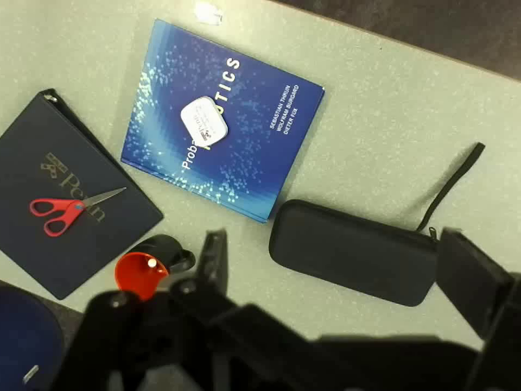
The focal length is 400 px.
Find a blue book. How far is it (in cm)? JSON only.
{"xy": [254, 139], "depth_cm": 54.0}
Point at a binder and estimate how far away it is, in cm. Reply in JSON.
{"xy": [68, 258], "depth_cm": 70.0}
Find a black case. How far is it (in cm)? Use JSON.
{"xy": [355, 253], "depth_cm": 54.9}
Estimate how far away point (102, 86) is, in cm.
59.2
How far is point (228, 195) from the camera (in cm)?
57.5
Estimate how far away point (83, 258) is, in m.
0.695
